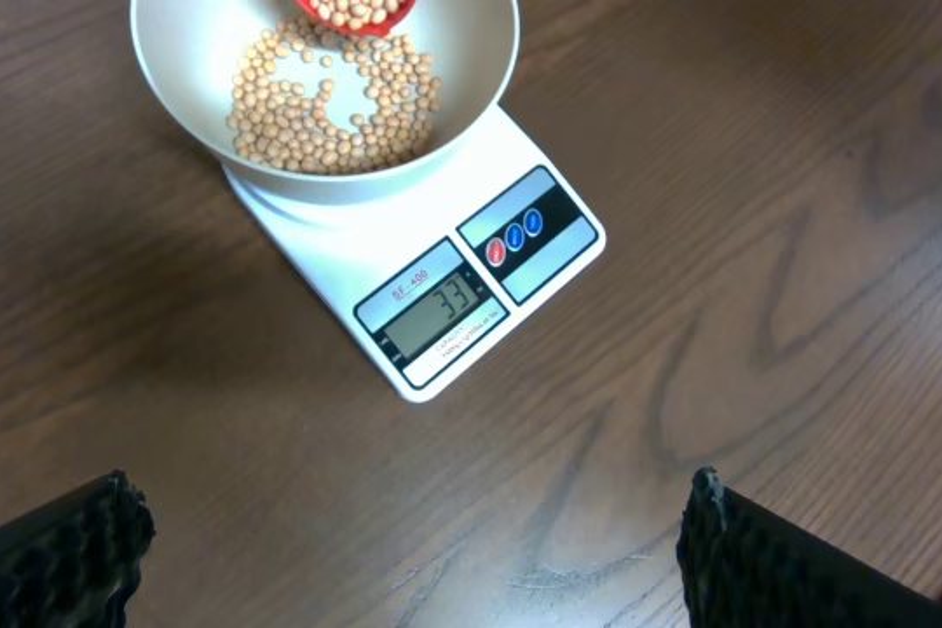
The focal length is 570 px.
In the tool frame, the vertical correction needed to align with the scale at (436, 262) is 3.7 cm down.
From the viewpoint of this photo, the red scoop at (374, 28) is 25.1 cm away.
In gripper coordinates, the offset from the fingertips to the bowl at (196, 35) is 10.7 cm left, 7.4 cm up and 23.2 cm forward.
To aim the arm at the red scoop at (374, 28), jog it 2.0 cm left and 7.6 cm up.
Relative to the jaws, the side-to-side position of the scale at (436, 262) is 1.0 cm right.
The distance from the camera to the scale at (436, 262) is 30.5 cm.
